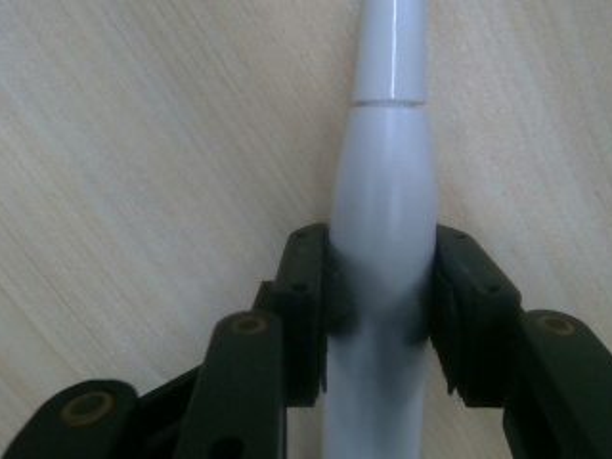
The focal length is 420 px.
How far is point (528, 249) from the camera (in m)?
0.11
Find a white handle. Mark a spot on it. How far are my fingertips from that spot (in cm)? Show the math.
Where the fingertips would meet: at (370, 253), depth ≈ 11.2 cm
White handle: at (383, 238), depth ≈ 8.0 cm
Forward = object depth - fingertip depth = 8.0 - 11.2 = -3.2 cm
Right of the fingertips ≈ 0.0 cm
Down from the fingertips ≈ -0.5 cm
Straight-line distance = √(forward² + right² + down²) = √((-3.2)² + 0.0² + (-0.5)²) = 3.2 cm
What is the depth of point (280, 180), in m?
0.11
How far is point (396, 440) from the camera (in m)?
0.09
